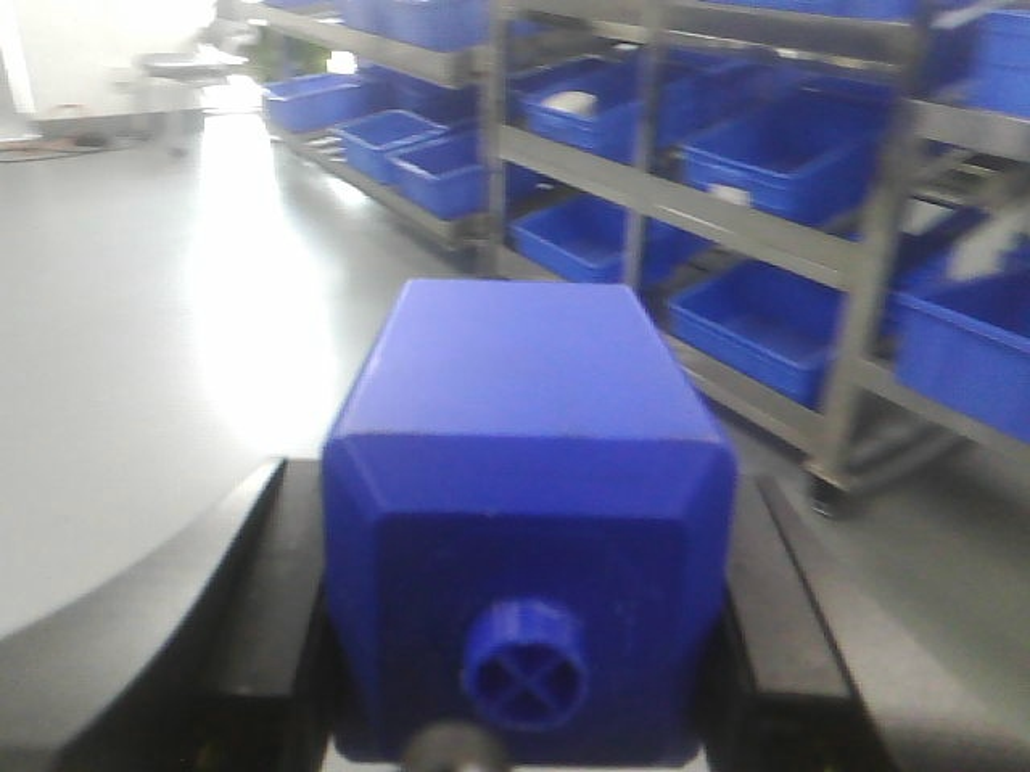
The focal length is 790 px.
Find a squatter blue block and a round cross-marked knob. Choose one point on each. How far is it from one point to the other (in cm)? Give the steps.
Squatter blue block: at (531, 473), depth: about 7.9 cm
Round cross-marked knob: at (523, 676), depth: about 8.0 cm
Difference in the image plane: about 2.1 cm
Depth difference = 8.0 - 7.9 = 0.1 cm
Total distance = sqrt(difference in the image plane^2 + depth difference^2) = sqrt(2.1^2 + 0.1^2) = 2.1 cm
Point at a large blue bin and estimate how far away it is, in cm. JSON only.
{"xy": [963, 357], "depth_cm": 135.3}
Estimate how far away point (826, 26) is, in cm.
151.4
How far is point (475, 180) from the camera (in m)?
2.65
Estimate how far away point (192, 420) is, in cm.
201.2
